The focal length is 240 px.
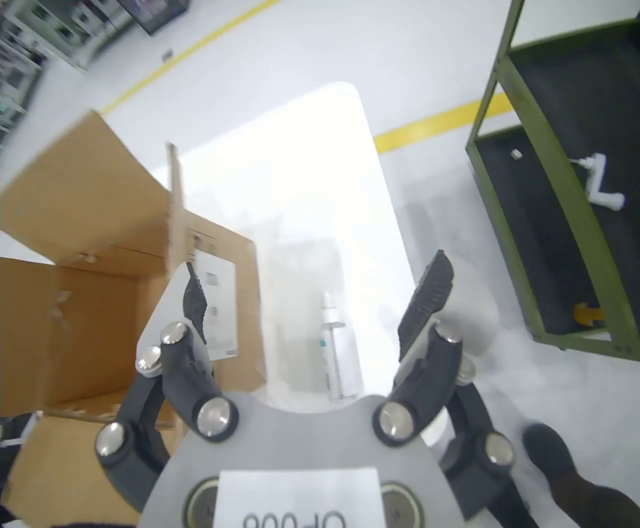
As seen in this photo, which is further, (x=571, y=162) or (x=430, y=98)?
(x=430, y=98)

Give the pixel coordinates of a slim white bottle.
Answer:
[331,349]

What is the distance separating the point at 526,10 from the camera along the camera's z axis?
0.982m

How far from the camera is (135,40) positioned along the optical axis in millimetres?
2110

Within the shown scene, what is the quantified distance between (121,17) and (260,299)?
340.1cm

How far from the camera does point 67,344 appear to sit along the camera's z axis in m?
0.363

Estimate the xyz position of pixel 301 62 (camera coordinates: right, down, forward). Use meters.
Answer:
(-0.071, -1.094, 1.346)

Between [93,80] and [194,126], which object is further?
[93,80]

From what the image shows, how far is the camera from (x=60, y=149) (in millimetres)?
226

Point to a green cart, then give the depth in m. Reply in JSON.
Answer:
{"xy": [549, 200], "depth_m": 0.677}

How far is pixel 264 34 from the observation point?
1.511 m

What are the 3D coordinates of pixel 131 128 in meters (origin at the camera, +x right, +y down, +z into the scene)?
(-1.403, -0.949, 1.768)

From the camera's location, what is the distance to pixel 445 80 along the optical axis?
1034mm

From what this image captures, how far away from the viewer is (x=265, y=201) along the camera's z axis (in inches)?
17.29

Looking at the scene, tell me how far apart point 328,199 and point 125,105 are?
96.48 inches

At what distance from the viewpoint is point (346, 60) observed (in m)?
1.247

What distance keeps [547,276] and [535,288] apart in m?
0.052

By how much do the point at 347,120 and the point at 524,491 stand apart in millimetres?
1149

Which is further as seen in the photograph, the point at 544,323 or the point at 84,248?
the point at 544,323
